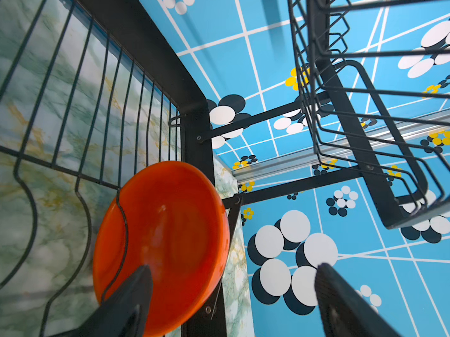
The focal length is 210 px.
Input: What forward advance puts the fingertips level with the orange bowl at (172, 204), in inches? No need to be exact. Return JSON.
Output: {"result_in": 4}
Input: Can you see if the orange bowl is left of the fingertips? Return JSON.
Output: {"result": true}
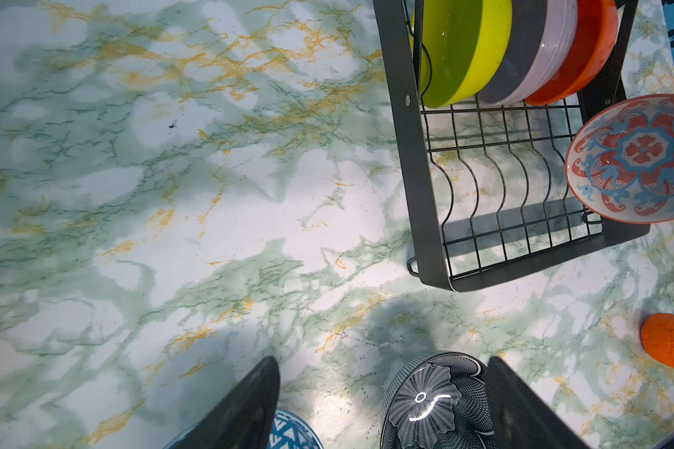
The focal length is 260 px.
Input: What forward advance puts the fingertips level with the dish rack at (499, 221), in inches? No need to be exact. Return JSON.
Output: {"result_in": 9}
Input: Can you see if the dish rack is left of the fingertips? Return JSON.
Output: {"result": false}
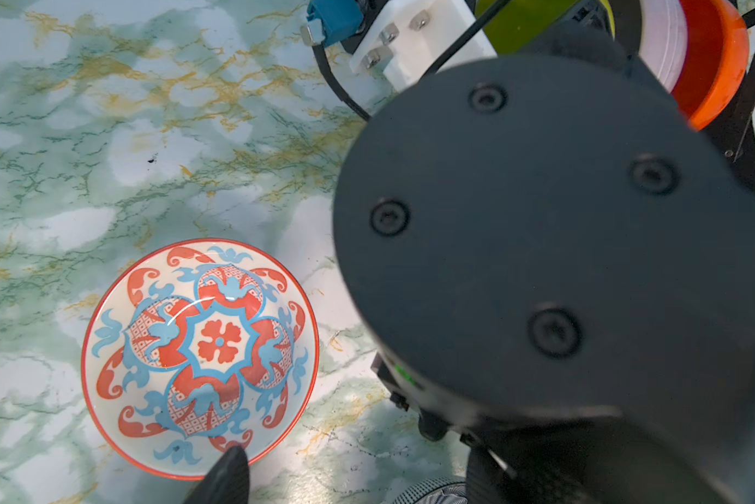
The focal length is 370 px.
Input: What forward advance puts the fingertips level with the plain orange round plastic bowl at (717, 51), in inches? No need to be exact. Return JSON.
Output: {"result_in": 8}
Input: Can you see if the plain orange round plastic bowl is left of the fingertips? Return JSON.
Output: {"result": false}
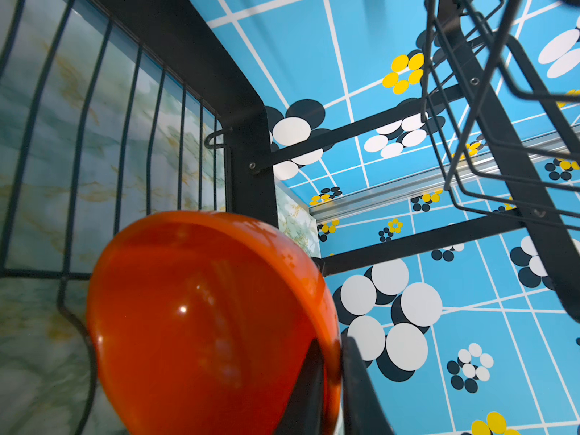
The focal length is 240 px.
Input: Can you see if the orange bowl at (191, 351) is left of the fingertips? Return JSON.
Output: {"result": true}
